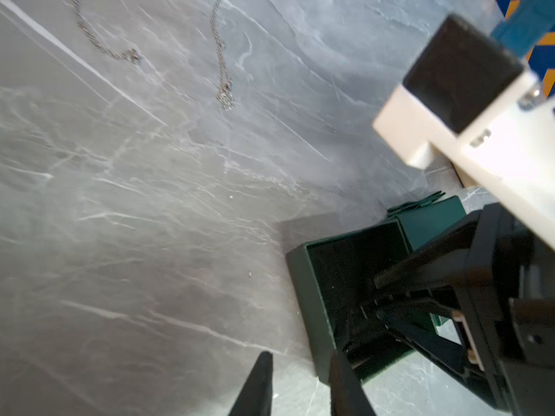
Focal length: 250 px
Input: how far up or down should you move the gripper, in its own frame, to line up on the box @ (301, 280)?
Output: Down: 20 millimetres.
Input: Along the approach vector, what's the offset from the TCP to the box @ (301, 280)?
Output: Roughly 70 millimetres.
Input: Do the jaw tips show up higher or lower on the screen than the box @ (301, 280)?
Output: Lower.
